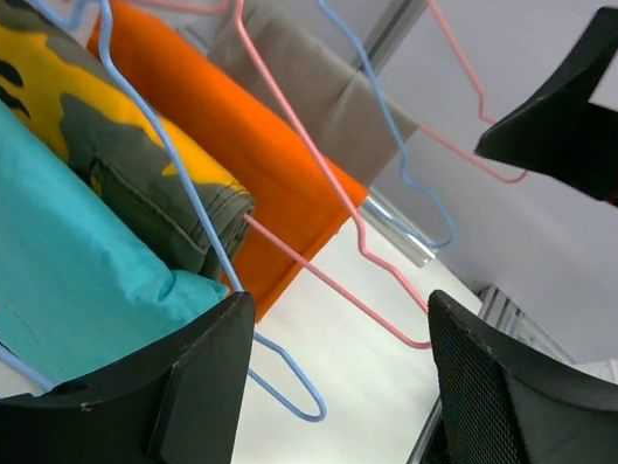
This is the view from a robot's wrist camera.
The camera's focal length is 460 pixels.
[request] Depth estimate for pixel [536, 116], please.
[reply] Around 10 in.
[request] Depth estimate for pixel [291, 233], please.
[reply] Around 17 in.
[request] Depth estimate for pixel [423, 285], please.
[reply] Around 32 in.
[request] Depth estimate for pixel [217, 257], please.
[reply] Around 13 in.
